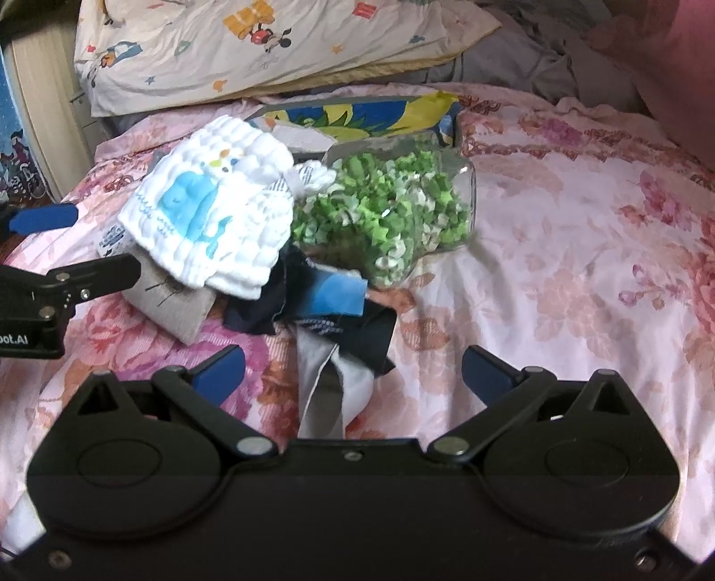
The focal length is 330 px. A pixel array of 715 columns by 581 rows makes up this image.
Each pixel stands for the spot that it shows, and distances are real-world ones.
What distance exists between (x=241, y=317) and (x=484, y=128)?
0.449 metres

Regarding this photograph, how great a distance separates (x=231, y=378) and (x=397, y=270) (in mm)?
159

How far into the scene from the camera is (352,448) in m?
0.058

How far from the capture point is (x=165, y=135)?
60.2 cm

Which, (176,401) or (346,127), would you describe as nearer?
(176,401)

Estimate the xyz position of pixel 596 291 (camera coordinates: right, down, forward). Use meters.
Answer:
(0.172, 0.015, 0.208)

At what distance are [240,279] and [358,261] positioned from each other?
87 mm

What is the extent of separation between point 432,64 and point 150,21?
2.549ft

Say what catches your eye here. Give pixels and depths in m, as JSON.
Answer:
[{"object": "colourful flat box", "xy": [358, 116], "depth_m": 0.562}, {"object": "floral bedspread", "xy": [559, 250], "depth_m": 0.246}]

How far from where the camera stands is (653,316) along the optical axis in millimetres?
177

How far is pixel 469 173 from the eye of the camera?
10.08 inches

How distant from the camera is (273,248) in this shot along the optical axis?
0.685 feet

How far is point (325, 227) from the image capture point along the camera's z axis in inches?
9.70

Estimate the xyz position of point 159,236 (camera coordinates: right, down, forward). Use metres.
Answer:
(-0.130, -0.022, 0.189)

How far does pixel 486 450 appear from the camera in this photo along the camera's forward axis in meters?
0.057

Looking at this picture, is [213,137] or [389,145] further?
[389,145]

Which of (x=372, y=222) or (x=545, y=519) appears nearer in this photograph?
(x=545, y=519)

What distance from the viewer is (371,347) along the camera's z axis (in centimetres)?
19.1
